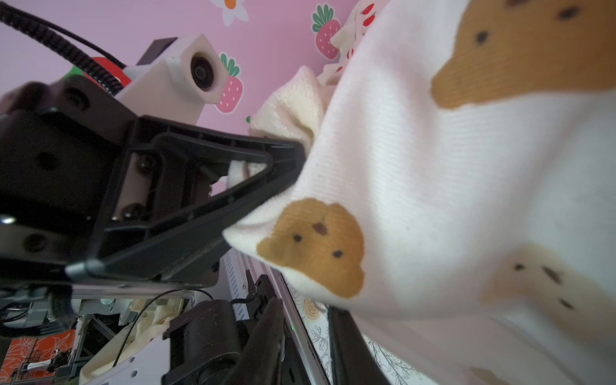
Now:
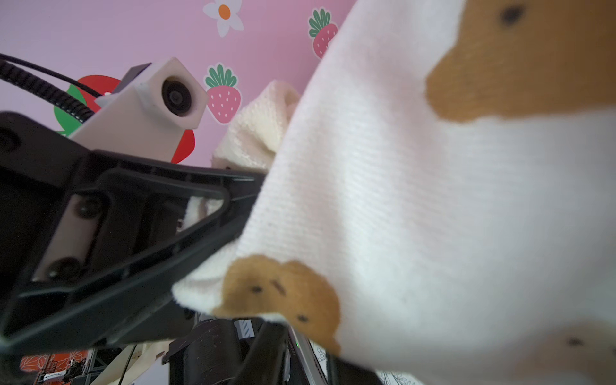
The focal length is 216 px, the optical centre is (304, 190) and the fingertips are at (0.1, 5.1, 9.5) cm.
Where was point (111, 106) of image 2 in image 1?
[145, 76]
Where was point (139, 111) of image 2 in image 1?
[168, 83]
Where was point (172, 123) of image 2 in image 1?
[198, 97]
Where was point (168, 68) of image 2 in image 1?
[197, 44]
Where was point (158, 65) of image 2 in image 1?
[187, 40]
